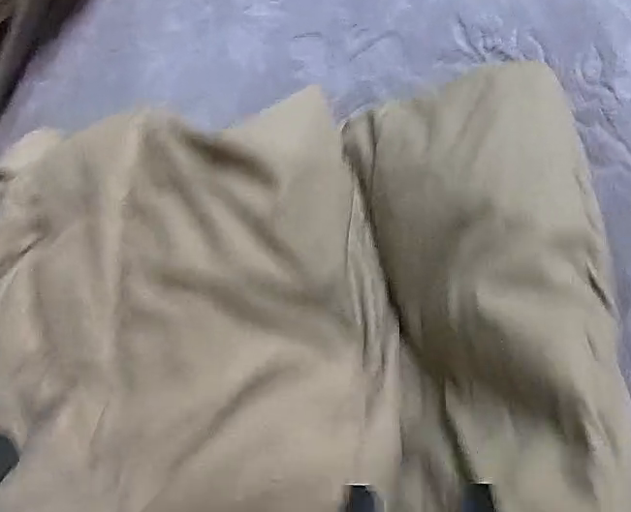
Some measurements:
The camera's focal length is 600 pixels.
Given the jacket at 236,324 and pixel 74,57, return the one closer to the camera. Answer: jacket at 236,324
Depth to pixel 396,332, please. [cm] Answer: 17.7
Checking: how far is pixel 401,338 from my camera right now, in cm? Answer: 17.6
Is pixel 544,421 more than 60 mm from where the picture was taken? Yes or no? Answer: Yes.
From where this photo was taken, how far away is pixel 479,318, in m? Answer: 0.142
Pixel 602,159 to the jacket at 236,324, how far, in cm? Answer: 13.6
